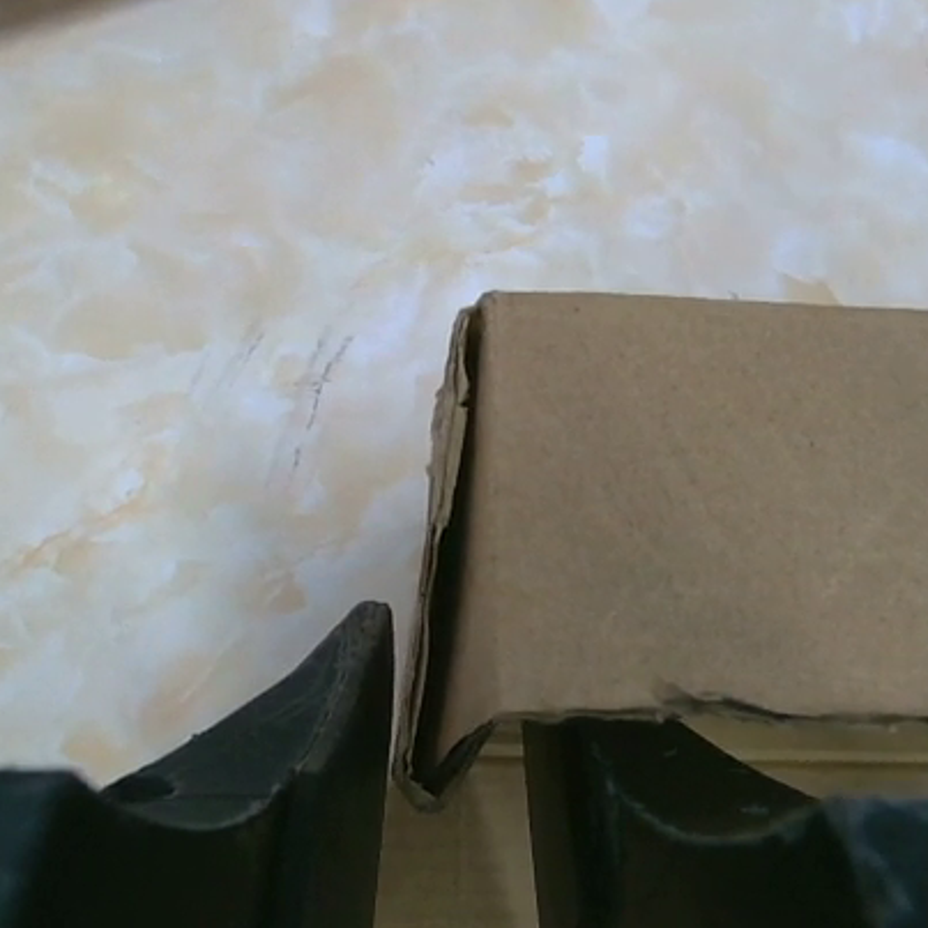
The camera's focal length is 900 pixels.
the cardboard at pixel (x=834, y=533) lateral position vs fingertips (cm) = 4 right
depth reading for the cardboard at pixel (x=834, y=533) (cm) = 9
